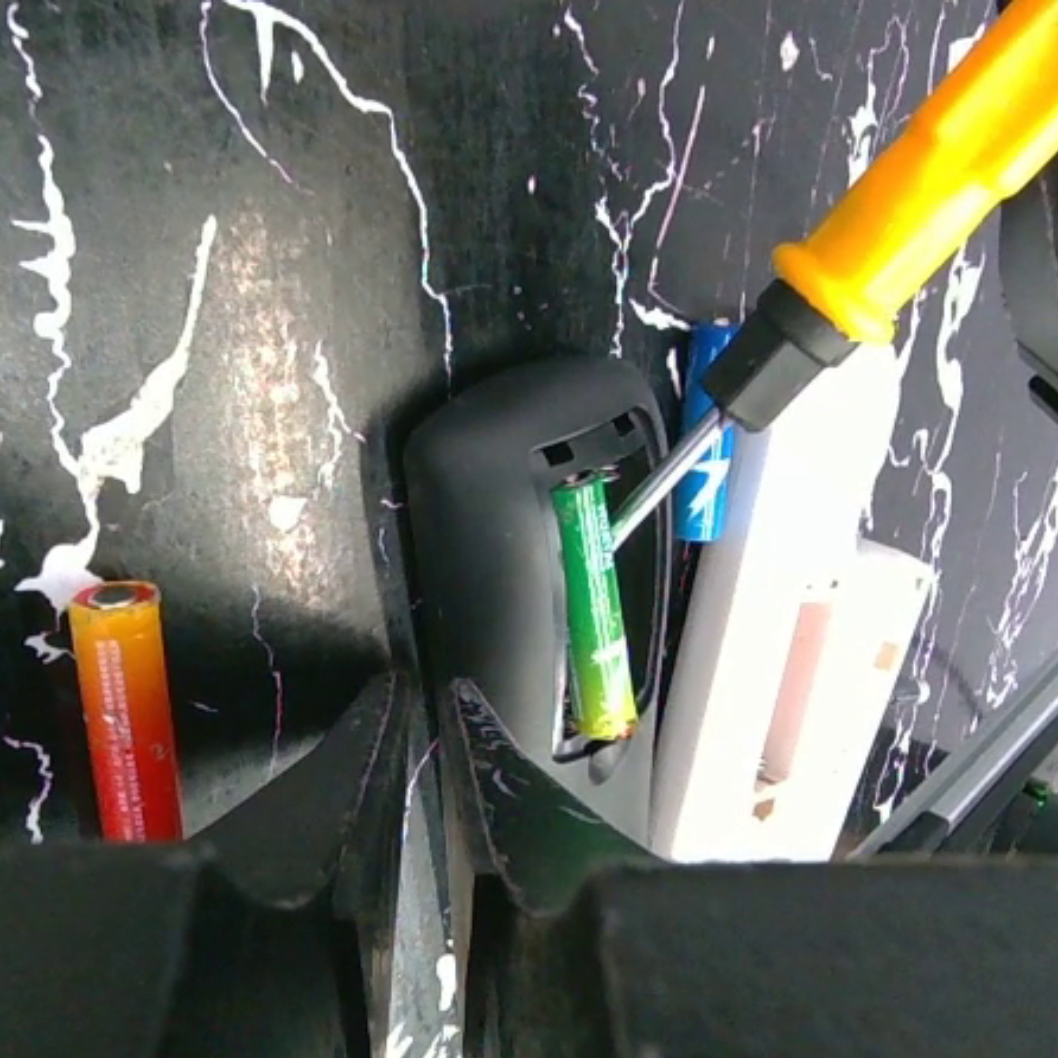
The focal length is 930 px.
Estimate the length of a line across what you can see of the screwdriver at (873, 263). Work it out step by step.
Physical size ≈ 1.5 cm
Edges: (826, 218), (910, 298)
Apparent size = sqrt((910 - 826)^2 + (298 - 218)^2) = 116 px
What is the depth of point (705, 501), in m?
0.19
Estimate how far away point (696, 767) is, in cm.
19.7
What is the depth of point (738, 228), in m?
0.18
